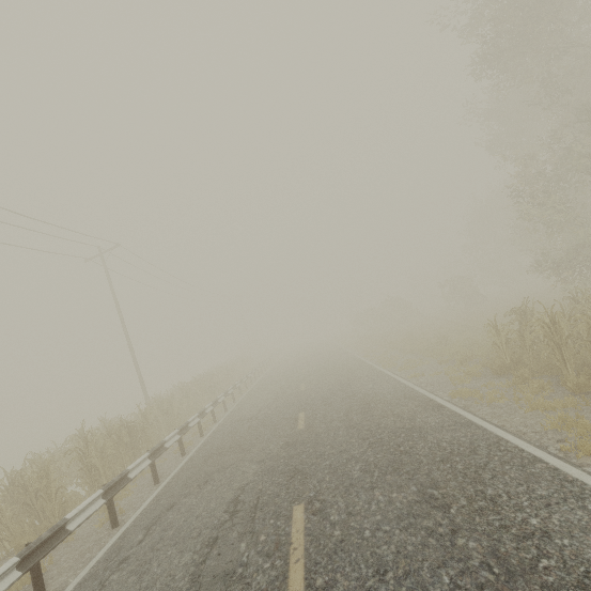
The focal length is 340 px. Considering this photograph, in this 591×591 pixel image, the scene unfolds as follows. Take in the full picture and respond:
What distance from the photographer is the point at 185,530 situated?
18.3ft

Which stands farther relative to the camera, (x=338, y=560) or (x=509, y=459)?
(x=509, y=459)

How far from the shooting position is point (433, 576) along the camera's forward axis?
3312 millimetres

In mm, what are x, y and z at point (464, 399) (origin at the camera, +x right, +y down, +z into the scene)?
(4160, 2588, 8675)

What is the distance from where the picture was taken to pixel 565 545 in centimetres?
334

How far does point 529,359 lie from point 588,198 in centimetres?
1746

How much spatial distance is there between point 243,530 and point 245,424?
7032mm

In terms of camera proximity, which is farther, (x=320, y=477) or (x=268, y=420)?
(x=268, y=420)

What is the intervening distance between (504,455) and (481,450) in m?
0.38

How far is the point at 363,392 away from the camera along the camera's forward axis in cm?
1159

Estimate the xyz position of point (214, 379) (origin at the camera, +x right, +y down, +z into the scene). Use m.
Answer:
(-5.49, 5.70, 22.65)

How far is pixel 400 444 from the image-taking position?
6.62 m

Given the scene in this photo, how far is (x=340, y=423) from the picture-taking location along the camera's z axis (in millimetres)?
8825

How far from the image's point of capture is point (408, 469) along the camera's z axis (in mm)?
5531

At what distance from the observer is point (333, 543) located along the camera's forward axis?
13.7ft

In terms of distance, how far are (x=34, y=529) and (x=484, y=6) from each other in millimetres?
24949

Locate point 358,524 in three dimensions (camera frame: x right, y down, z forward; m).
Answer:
(0.80, 2.95, 4.42)

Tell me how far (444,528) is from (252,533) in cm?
259

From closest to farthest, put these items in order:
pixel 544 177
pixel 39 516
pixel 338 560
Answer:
pixel 338 560, pixel 39 516, pixel 544 177

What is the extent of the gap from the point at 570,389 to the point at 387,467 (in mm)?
4639

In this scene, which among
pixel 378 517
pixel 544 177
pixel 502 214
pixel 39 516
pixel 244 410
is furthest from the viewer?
pixel 502 214

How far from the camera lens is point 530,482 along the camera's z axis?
4.47 meters

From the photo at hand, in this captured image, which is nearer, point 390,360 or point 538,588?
point 538,588
